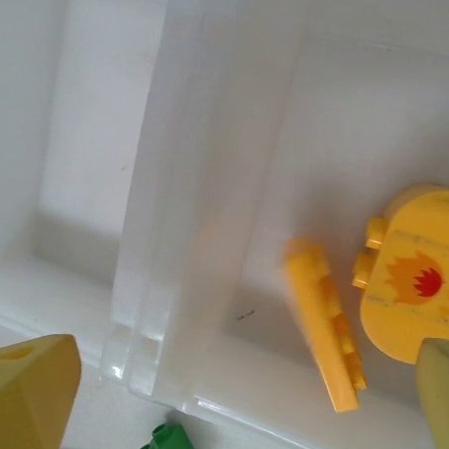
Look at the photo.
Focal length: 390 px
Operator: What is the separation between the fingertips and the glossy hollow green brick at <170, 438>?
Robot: 142 millimeters away.
